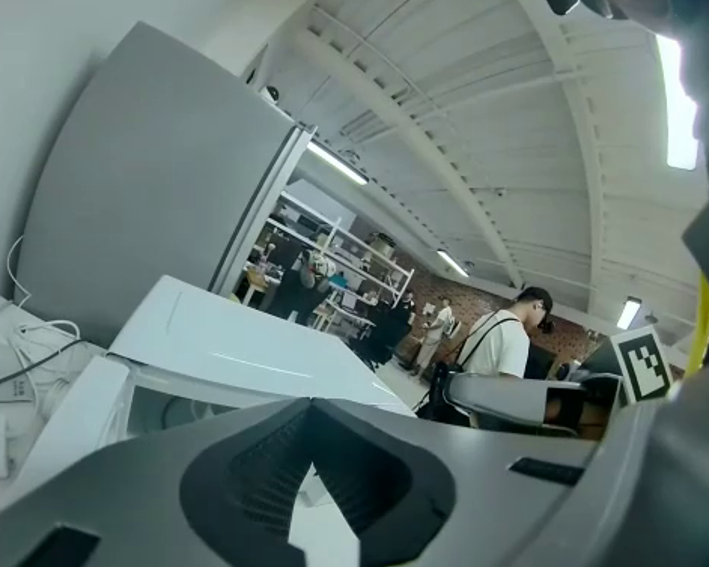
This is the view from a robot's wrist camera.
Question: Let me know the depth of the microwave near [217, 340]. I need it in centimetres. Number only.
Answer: 25.7

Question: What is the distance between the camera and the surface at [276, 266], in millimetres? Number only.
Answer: 2734

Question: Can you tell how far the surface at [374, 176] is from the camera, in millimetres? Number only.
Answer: 3674

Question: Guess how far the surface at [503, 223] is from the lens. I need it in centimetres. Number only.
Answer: 302.2

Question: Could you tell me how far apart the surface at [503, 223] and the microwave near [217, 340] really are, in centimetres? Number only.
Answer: 373.4

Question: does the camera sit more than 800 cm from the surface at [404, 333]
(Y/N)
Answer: N

